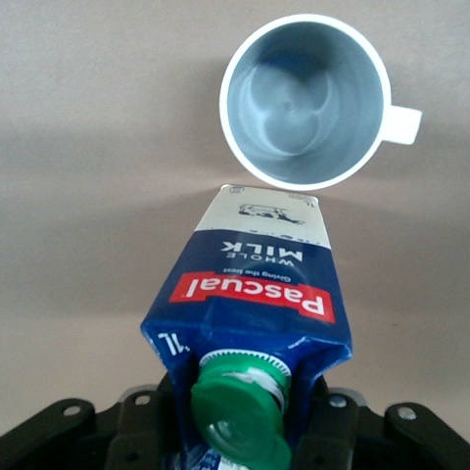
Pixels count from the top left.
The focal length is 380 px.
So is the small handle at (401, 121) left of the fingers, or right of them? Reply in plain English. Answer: Compared with the jaws, the small handle at (401, 121) is off to the right.
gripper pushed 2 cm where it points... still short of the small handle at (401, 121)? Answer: Yes.
